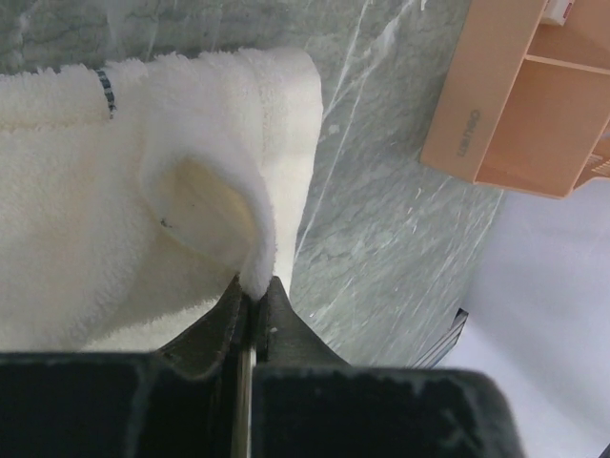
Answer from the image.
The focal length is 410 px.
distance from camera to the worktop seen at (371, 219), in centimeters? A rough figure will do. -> About 29 cm.
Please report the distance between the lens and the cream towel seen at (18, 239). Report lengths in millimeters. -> I'd estimate 104 mm.
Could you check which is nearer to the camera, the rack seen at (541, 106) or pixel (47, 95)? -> Pixel (47, 95) is nearer.
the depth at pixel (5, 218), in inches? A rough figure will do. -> That's 4 in.
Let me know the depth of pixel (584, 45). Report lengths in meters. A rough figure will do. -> Around 0.27 m.
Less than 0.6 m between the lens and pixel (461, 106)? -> Yes.
